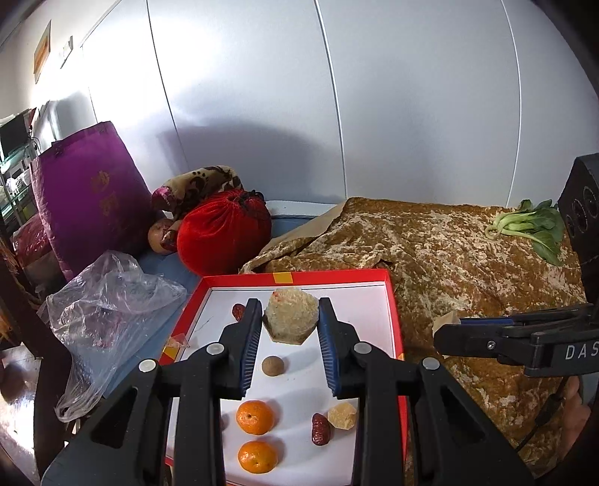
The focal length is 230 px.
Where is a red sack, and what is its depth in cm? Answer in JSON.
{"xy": [225, 231], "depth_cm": 34.1}
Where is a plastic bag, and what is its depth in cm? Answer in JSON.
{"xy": [105, 314], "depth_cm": 26.6}
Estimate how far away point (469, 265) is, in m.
0.27
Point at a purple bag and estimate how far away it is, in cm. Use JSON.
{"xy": [92, 194], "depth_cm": 30.3}
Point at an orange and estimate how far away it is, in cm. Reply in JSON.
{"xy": [254, 417], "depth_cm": 15.5}
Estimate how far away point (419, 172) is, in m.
0.38
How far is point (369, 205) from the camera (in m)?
0.43
